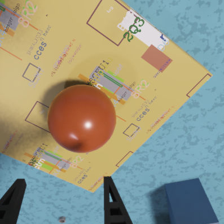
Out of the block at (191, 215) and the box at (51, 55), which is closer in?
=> The box
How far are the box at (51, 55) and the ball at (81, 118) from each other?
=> Roughly 6.5 cm
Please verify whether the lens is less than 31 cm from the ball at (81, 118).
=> Yes
